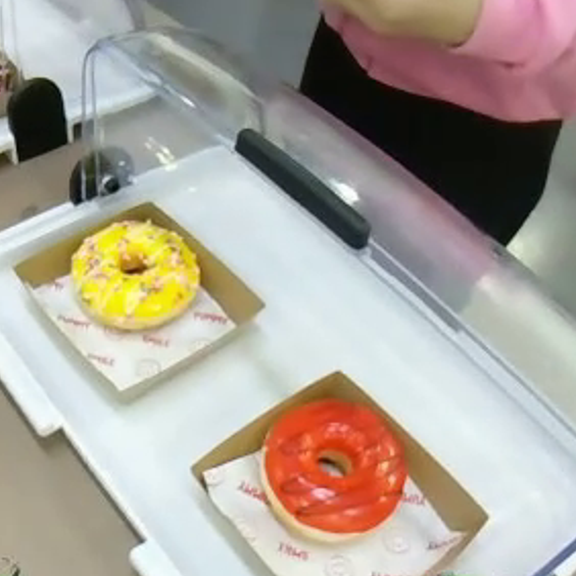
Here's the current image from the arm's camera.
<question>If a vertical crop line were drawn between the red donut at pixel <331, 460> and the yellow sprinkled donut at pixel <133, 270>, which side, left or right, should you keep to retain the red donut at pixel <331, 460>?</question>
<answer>right</answer>
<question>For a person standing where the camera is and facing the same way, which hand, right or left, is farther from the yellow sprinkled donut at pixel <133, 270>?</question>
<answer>right</answer>
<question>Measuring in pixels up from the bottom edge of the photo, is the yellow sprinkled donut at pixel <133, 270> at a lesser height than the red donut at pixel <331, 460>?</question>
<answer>no</answer>
